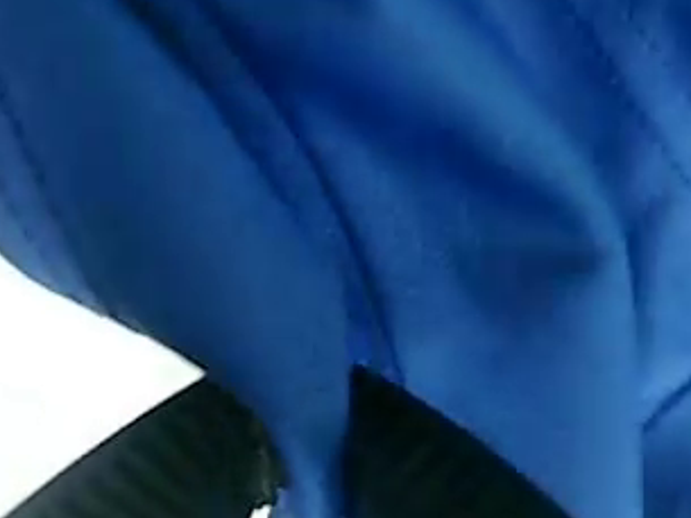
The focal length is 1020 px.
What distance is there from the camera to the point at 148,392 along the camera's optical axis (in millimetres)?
167

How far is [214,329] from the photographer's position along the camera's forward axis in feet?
0.420

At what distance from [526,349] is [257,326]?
1.69 inches

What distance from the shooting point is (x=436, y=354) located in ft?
0.490

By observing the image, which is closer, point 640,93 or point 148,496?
point 148,496

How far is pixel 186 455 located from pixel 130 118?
43 millimetres

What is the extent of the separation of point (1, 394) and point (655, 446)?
0.106 m

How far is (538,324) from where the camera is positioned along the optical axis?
0.147 m

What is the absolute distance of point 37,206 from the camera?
0.445 ft

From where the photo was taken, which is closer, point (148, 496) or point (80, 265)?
point (148, 496)

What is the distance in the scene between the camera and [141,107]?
0.127 meters

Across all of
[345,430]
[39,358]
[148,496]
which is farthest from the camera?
[39,358]

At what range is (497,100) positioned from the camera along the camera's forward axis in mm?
136

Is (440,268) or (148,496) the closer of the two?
(148,496)

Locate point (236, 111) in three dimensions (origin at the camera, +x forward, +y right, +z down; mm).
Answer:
(134, -14, -19)

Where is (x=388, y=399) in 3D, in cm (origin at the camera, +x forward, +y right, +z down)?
(12.7, 0.5, 1.7)

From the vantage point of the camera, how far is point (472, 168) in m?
0.140

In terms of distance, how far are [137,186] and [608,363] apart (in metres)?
0.072

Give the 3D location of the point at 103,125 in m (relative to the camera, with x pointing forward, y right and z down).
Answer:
(0.128, -0.030, -0.017)

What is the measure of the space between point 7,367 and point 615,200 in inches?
3.87

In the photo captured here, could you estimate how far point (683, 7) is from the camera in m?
0.133

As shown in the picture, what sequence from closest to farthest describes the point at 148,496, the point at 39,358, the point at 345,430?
the point at 148,496 < the point at 345,430 < the point at 39,358

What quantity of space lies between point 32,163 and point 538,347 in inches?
2.92
